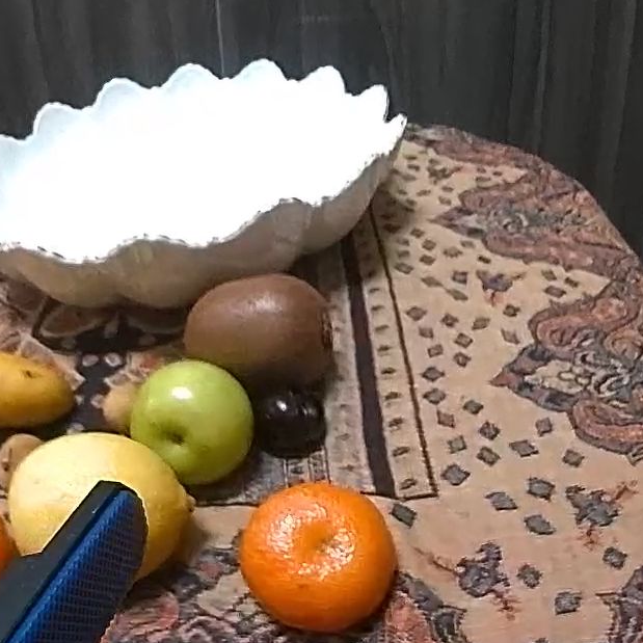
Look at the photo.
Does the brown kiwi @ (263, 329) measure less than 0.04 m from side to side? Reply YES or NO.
NO
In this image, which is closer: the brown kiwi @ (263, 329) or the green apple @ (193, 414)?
the green apple
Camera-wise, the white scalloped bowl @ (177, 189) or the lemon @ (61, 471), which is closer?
the lemon
